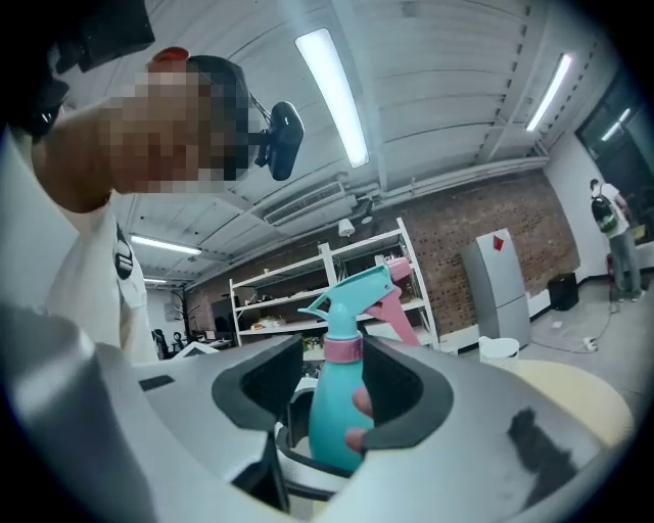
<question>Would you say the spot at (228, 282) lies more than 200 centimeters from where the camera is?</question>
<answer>yes</answer>
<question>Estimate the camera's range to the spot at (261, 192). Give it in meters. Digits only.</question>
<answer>2.049</answer>
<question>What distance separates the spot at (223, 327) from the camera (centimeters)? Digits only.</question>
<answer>316.1</answer>
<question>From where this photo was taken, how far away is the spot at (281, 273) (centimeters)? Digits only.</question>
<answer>236.9</answer>
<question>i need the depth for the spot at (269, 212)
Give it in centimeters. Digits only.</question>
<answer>240.8</answer>
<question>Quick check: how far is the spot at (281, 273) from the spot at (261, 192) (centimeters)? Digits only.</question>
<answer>127.3</answer>
